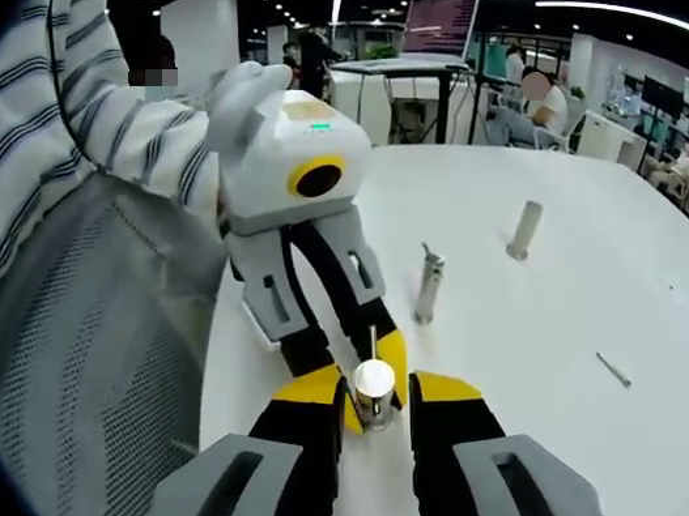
**I'd like to know how much farther pixel (259, 54) is than pixel (385, 412) from where the camera is. Tell me briefly.**
159.2 inches more distance.

**What is the depth value of pixel (379, 137)? Answer in a sentence.**
Pixel (379, 137) sits about 77.0 inches away.

**Does pixel (352, 154) or pixel (594, 152) sit farther from the camera? Answer in a sentence.**
That's pixel (594, 152).

**I'm checking: pixel (294, 289) further than 2 inches from the camera? Write 1 for yes and 0 for no.**
1

**Tell me if pixel (361, 469) is beyond 10 inches from the camera. Write 1 for yes and 0 for no.**
0

**How far does pixel (352, 154) sit from pixel (259, 54)? Answer in a sentence.**
That's roughly 232.2 inches.

